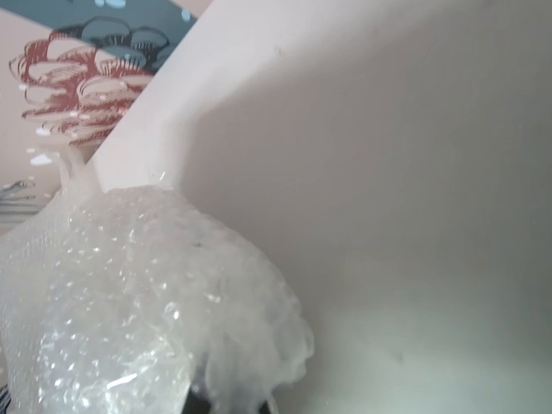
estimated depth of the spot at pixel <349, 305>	13.4 cm
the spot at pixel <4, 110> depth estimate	29.7 cm
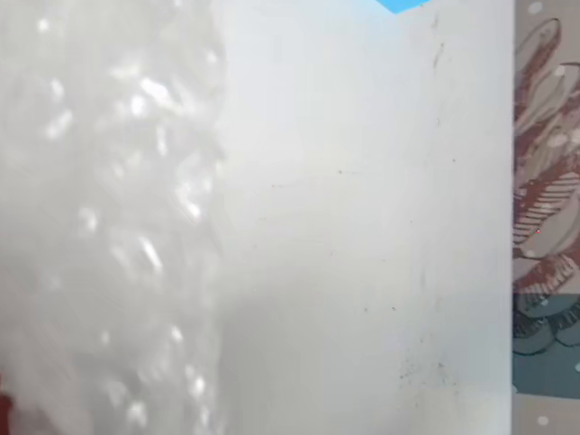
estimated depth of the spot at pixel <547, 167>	66.3 cm
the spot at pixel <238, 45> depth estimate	21.2 cm
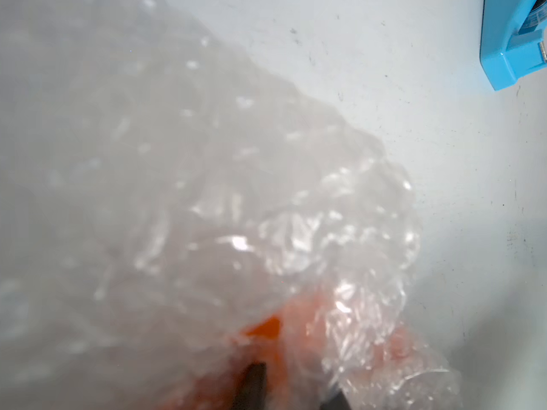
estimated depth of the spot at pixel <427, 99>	18.4 cm
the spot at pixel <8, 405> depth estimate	6.5 cm
